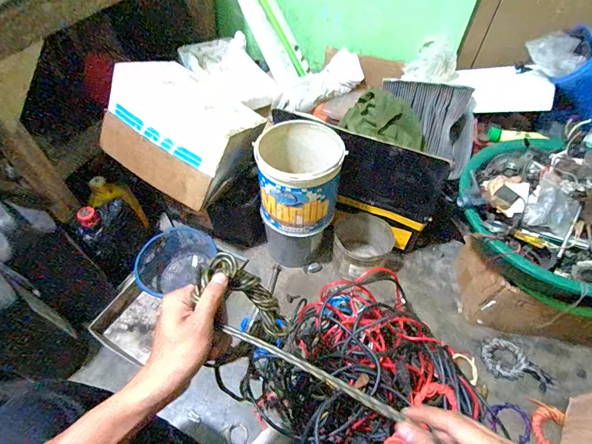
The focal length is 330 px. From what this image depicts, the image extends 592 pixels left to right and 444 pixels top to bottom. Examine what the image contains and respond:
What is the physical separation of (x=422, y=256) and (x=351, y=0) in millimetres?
715

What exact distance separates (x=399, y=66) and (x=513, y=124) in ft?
1.071

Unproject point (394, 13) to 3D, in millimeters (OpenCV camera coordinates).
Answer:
(255, -538, 859)

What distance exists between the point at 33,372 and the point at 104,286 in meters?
0.210

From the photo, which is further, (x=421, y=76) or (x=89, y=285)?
(x=421, y=76)

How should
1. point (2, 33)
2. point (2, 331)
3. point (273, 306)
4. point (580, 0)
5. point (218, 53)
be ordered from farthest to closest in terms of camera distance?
1. point (218, 53)
2. point (580, 0)
3. point (2, 331)
4. point (2, 33)
5. point (273, 306)

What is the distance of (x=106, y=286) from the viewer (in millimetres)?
808

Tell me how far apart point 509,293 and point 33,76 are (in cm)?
98.8

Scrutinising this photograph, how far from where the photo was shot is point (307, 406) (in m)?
0.628

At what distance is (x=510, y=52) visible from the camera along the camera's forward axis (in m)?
0.849

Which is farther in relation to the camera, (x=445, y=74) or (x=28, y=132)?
(x=445, y=74)

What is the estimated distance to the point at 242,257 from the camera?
91.6 cm

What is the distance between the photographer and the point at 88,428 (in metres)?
0.294

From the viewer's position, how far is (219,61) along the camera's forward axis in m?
0.973

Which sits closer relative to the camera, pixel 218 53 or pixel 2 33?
pixel 2 33

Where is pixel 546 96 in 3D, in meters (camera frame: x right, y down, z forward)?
(0.563, -0.283, 0.747)

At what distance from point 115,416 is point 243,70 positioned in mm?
918

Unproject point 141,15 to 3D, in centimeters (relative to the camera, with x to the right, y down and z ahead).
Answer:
(-36.9, -49.3, 79.5)

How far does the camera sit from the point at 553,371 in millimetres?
740

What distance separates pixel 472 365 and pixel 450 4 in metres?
0.841

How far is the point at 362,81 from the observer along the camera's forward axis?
945 mm

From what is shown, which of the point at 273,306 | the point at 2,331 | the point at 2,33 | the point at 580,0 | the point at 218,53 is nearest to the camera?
the point at 273,306

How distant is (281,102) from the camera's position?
913mm
